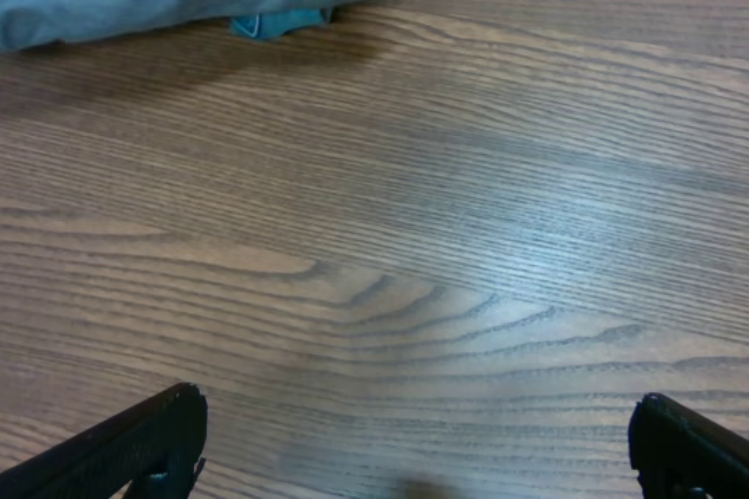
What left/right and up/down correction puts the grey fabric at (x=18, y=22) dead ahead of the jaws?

0.182 m left; 0.076 m up

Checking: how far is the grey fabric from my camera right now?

0.202 m

